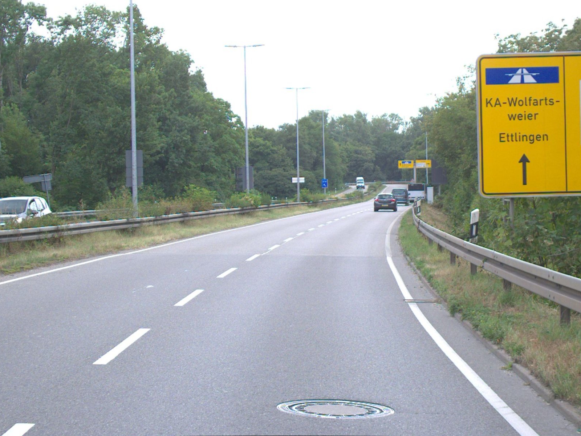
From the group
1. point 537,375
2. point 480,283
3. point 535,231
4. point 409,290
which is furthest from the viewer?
point 535,231

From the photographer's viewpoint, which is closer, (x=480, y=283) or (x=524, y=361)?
(x=524, y=361)

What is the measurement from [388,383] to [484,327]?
11.8 feet

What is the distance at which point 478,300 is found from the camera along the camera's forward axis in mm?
16391

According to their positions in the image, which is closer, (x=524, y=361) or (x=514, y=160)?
(x=524, y=361)

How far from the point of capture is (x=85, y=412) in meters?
8.94

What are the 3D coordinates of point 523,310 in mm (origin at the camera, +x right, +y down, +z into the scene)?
(2876, 1138, 15399)

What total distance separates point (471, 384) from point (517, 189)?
9.50 metres

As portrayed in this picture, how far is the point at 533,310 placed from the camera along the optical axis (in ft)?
50.4

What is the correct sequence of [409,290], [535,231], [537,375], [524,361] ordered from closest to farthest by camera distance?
1. [537,375]
2. [524,361]
3. [409,290]
4. [535,231]

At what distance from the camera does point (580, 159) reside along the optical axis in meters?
19.7

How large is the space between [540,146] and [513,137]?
17.3 inches

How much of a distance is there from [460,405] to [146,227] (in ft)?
111

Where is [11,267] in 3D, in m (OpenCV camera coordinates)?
(-5.34, 0.94, 23.73)

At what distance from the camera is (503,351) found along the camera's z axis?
12.5 m

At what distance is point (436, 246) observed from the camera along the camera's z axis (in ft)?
106

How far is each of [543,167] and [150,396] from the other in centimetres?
1147

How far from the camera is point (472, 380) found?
35.7ft

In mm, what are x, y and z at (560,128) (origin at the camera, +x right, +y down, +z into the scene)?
(4280, -1401, 19758)

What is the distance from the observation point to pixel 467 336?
14.4 metres

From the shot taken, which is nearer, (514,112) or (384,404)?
(384,404)

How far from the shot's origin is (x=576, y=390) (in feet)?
30.4

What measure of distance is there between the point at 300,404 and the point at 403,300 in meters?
9.97
